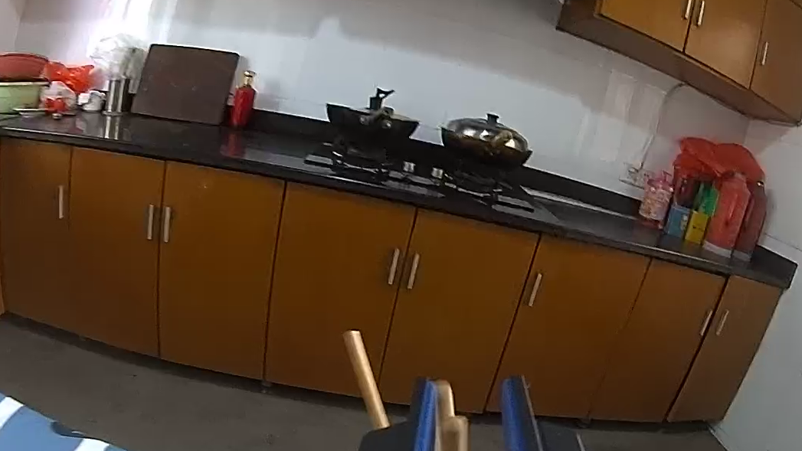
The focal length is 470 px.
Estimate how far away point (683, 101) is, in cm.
185.2
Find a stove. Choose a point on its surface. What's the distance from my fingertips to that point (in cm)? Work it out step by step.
Where the fingertips would meet: pixel (468, 399), depth ≈ 13.1 cm
Stove: pixel (375, 165), depth ≈ 137.8 cm
Forward = object depth − fingertip depth = 137.8 − 13.1 = 124.7 cm
Right of the fingertips ≈ -28.4 cm
Down from the fingertips ≈ -37.1 cm
Distance = √(forward² + right² + down²) = √(124.7² + (-28.4)² + (-37.1)²) = 133.2 cm
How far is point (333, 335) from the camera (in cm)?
135.1
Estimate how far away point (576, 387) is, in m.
1.583
